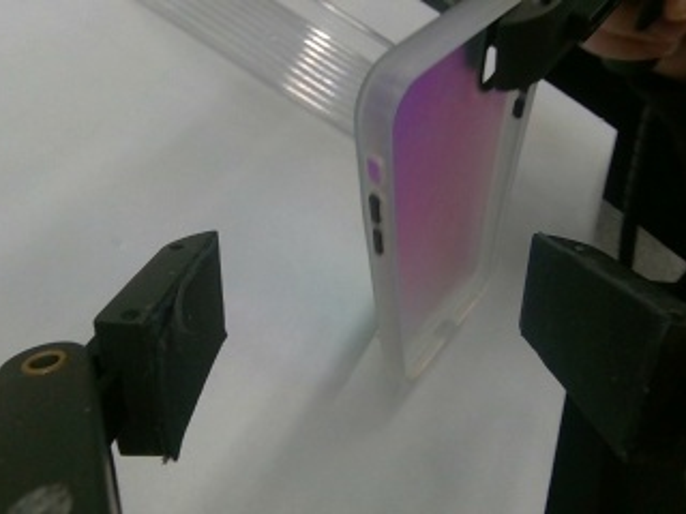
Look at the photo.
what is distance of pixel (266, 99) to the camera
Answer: Somewhere near 308 mm.
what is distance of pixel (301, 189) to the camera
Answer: Somewhere near 279 mm.
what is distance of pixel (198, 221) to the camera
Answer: Somewhere near 242 mm.
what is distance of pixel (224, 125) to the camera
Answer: Somewhere near 283 mm.
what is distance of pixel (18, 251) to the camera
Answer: Somewhere near 200 mm.
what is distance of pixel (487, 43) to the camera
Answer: Somewhere near 125 mm.
